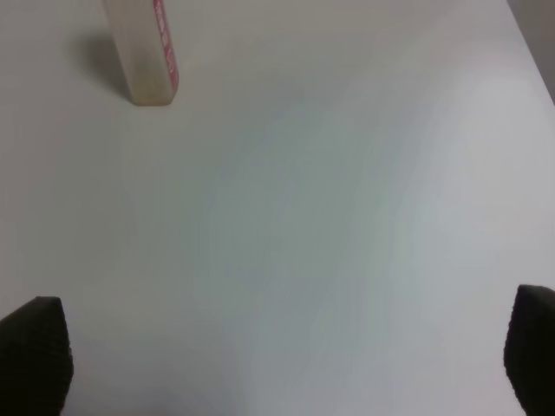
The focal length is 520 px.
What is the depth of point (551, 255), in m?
0.389
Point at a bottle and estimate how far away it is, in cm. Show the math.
Pixel: (143, 52)
Opposite edges: (119, 56), (171, 44)
Size in pixels = √((171 − 119)² + (56 − 44)²) = 53 px
True size ≈ 4.9 cm
Distance = focal length × true size ÷ size in pixels = 520 × 4.9 ÷ 53 = 48.1 cm
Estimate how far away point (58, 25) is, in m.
0.576
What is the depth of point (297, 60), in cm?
53.9
